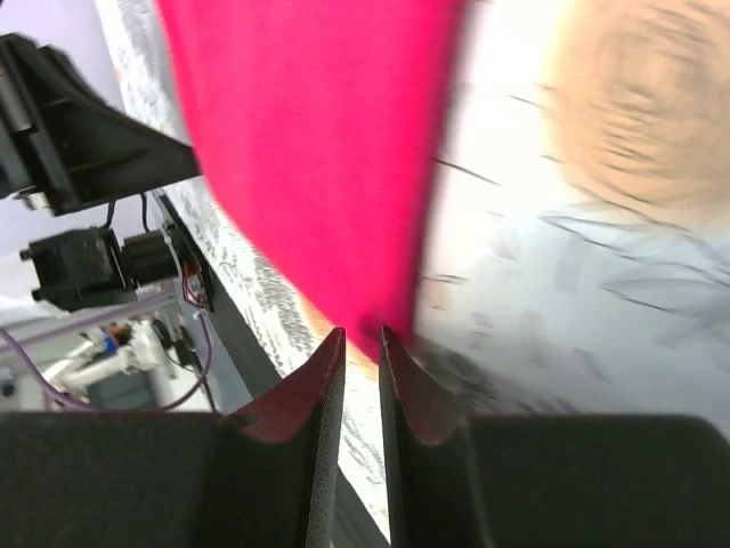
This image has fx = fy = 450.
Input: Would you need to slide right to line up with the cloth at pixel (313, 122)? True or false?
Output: False
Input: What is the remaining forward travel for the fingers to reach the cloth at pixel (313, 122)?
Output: ~5.1 cm
